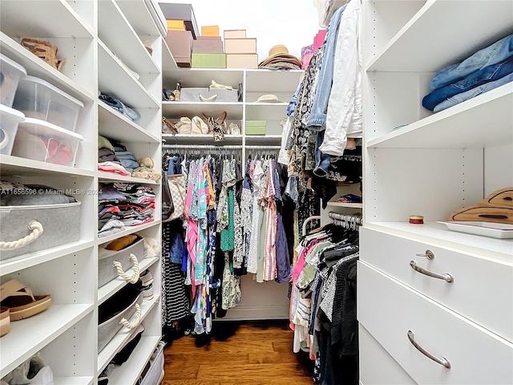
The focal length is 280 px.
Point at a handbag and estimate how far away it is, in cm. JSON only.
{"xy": [217, 126], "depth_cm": 226.8}
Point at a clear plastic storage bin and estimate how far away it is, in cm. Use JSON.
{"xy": [46, 143], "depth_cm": 103.2}
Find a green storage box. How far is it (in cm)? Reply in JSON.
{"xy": [208, 60], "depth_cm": 225.8}
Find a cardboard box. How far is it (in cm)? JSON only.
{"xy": [180, 46], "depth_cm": 217.8}
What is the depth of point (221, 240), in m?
2.142
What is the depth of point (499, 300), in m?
0.753
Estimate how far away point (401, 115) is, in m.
1.181
